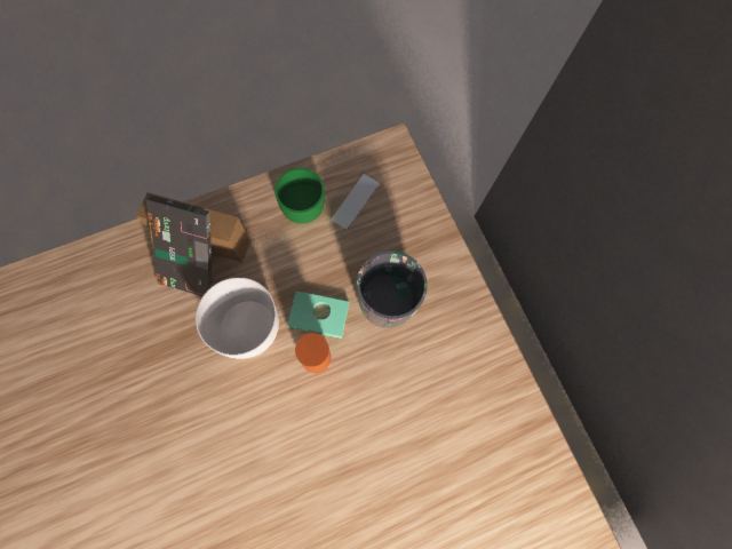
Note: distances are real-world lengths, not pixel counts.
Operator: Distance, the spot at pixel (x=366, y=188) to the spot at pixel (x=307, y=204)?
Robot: 8.6 cm.
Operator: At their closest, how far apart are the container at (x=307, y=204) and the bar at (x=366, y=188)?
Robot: 1.6 cm.
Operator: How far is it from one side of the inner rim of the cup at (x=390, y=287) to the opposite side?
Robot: 7.6 cm.
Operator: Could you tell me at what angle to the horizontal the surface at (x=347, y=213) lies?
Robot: 1 deg.
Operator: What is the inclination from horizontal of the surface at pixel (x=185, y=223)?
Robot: 58 deg.
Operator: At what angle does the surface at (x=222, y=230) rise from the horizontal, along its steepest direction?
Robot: 0 deg.
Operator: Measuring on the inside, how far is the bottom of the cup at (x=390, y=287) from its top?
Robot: 7.6 cm.
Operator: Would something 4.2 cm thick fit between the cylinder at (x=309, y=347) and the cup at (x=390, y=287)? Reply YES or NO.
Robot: YES.
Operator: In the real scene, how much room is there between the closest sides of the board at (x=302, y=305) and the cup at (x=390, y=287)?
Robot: 1.2 cm.
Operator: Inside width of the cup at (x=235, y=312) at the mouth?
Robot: 8.9 cm.
